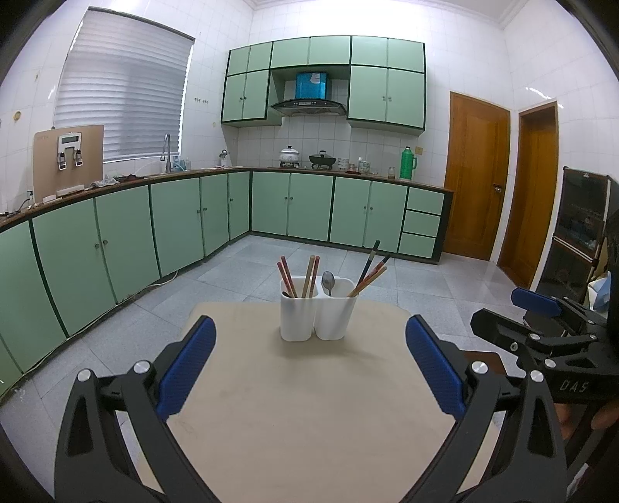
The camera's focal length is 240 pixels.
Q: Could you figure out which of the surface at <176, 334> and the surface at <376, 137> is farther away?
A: surface at <376, 137>
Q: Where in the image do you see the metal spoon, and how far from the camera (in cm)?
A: <328, 281>, 49 centimeters
